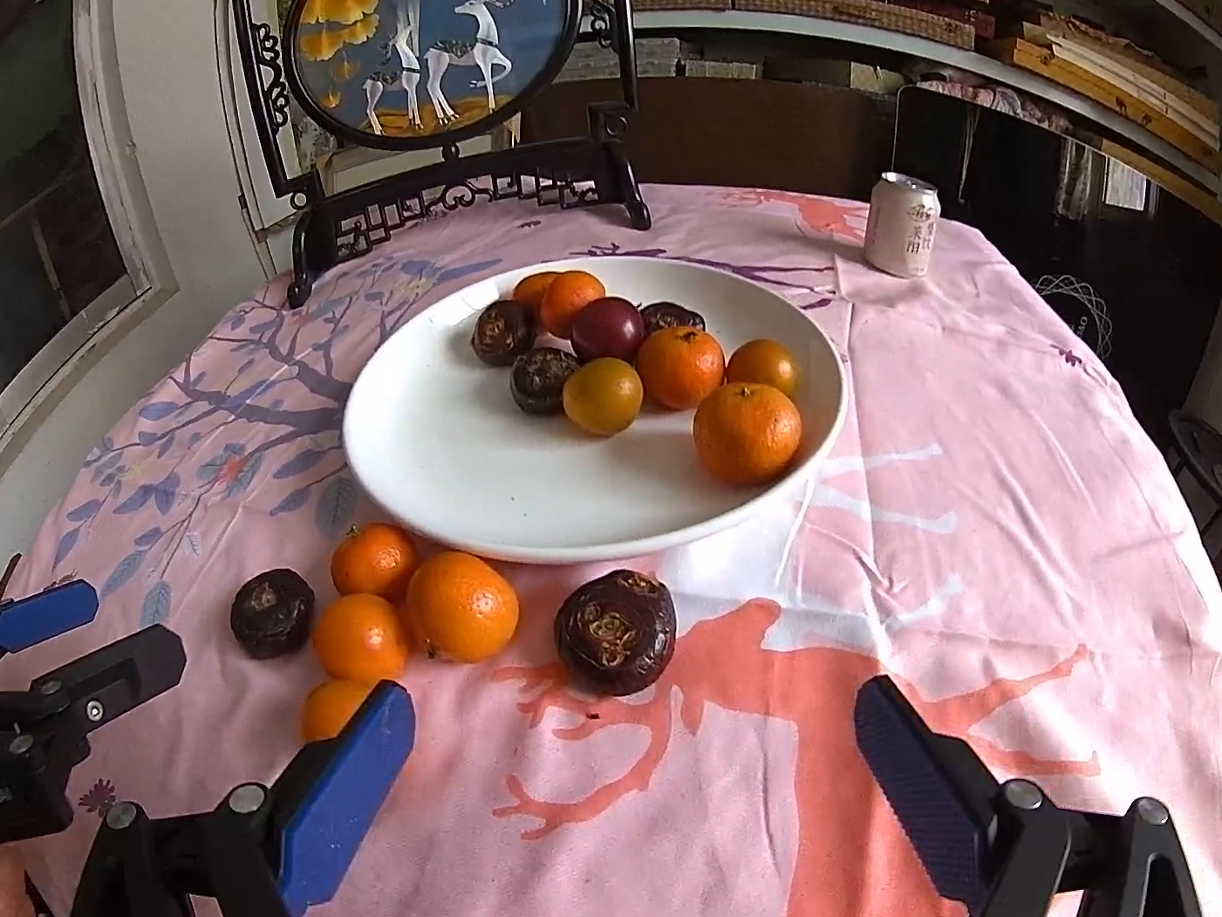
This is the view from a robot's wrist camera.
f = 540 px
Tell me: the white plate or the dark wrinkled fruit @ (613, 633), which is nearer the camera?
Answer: the dark wrinkled fruit
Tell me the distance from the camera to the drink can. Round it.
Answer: 35 centimetres
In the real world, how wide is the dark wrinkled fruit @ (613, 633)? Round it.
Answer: 4 centimetres
